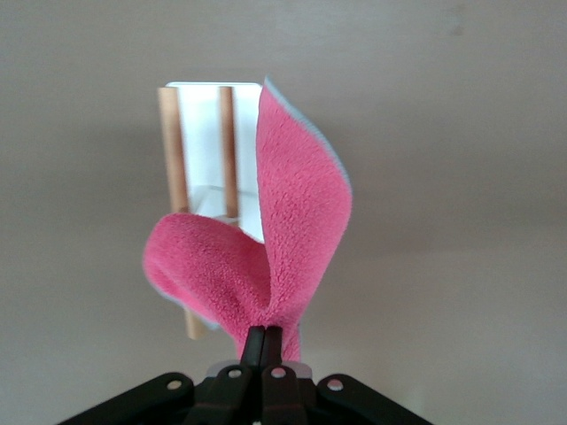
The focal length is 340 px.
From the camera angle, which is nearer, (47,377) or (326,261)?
(326,261)

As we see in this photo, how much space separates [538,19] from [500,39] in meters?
0.041

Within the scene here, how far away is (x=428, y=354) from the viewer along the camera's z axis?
54.7 cm

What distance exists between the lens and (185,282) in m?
0.182

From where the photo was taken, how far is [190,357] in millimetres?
521

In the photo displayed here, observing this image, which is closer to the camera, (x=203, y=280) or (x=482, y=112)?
(x=203, y=280)

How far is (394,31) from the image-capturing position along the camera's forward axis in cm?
36.5

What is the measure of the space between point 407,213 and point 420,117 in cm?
12.3

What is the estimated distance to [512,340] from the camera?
54.5 centimetres

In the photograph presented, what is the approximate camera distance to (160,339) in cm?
50.6

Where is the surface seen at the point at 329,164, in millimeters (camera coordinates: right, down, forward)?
(21, -26, 170)

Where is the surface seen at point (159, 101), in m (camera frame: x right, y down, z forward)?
(-0.140, -0.127, 0.379)

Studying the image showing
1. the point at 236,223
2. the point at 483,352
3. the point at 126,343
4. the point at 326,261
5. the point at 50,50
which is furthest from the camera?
the point at 483,352

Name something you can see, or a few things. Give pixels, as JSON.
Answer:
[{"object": "cloth", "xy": [267, 257]}]

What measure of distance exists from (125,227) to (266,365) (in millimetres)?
368

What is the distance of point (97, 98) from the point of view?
0.374 meters

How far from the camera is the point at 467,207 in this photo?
1.479ft

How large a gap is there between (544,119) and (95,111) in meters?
0.526
